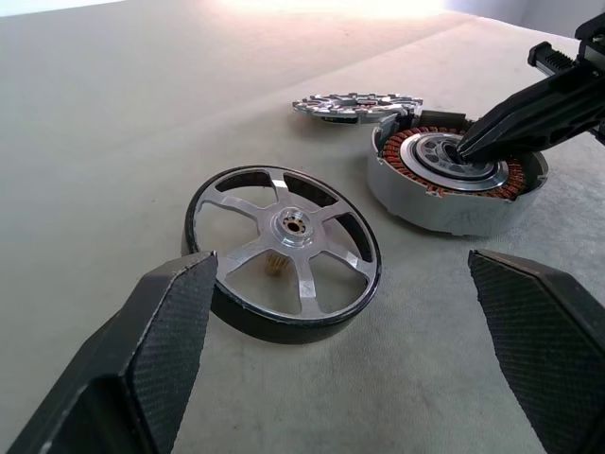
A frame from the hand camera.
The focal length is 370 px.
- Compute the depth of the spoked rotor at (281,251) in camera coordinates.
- 14.0 centimeters
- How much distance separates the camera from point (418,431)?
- 12.2 centimeters
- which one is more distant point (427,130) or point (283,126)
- point (283,126)
